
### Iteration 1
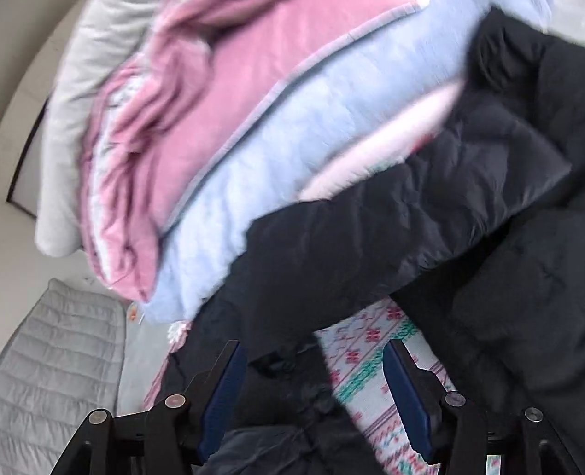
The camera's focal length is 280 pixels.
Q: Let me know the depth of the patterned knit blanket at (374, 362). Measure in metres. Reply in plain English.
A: 0.22 m.

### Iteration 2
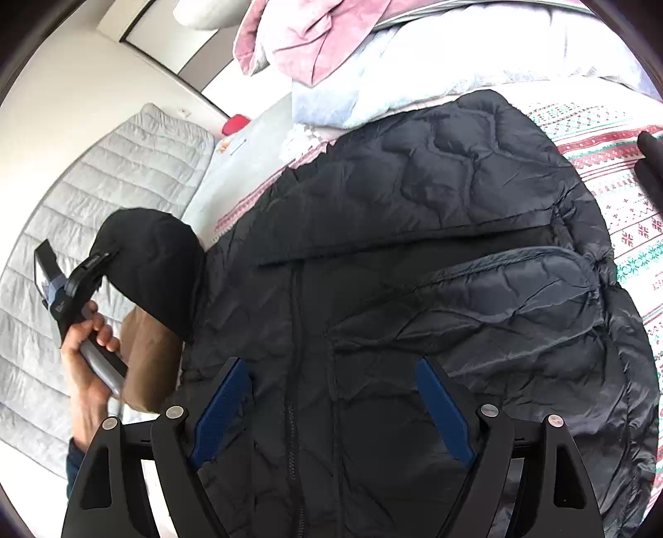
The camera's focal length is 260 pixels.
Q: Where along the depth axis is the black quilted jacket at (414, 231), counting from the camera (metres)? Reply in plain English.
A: It's roughly 0.22 m from the lens.
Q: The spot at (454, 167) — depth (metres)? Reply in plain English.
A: Close to 0.22 m.
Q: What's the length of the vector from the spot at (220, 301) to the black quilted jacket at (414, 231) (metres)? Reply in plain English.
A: approx 0.32 m
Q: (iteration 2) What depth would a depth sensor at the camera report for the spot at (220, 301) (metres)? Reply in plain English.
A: Maybe 0.40 m.

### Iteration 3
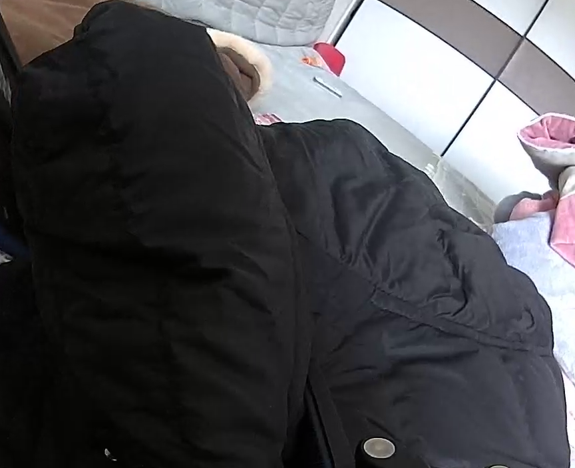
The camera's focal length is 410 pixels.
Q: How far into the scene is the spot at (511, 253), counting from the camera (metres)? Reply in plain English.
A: Looks like 0.48 m.
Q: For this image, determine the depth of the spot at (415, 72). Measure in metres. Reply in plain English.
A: Roughly 2.05 m from the viewpoint.
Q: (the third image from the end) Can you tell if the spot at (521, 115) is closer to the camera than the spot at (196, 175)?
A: Yes
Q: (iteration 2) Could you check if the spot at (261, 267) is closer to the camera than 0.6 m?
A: Yes
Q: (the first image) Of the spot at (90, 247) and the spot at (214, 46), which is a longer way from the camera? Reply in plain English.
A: the spot at (90, 247)
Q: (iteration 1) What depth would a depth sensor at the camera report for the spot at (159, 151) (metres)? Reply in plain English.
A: 0.34 m, roughly.
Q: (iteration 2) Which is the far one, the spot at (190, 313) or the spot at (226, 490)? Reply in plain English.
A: My answer is the spot at (190, 313).
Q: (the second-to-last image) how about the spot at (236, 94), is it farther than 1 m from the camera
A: Yes
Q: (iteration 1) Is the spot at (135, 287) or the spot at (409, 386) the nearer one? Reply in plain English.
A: That's the spot at (409, 386).
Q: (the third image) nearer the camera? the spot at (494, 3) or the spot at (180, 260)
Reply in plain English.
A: The spot at (180, 260), by the look of it.
